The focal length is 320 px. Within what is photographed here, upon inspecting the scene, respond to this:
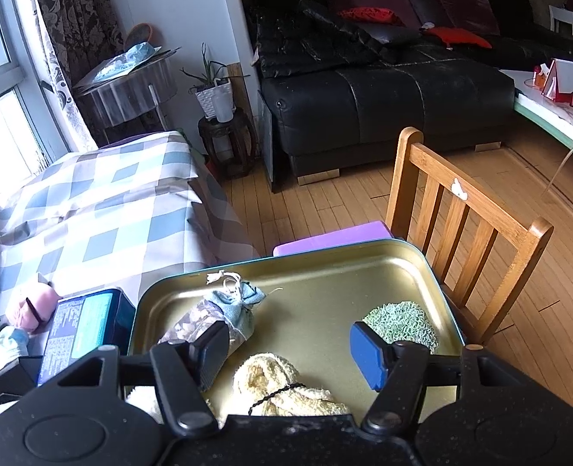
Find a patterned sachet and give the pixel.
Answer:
(218, 314)

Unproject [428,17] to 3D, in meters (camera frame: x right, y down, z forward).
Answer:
(0.924, -1.441, 1.633)

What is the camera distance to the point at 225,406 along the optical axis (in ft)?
0.796

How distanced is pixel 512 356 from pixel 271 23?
1.256 metres

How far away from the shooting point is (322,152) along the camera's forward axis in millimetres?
1037

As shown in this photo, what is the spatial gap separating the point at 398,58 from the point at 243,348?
1.266 metres

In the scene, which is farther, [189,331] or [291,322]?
[291,322]

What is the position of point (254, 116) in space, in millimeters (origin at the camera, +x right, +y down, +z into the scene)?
(-130, -465, 1232)

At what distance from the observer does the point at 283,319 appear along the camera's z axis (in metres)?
0.300

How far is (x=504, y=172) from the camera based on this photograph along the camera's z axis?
102.1 centimetres

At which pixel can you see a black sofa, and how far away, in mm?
(369, 85), 919 mm

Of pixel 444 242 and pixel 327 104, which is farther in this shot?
pixel 327 104

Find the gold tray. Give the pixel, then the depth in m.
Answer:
(327, 283), 0.322 m

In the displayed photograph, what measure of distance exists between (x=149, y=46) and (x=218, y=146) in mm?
461

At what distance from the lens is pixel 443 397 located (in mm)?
199

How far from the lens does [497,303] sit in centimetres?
27.8

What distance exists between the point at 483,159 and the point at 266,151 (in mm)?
855

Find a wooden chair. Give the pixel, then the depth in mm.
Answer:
(455, 224), 336 mm

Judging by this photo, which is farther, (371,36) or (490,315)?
(371,36)

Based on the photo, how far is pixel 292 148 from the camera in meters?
0.999

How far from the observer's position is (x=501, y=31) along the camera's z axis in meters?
1.733
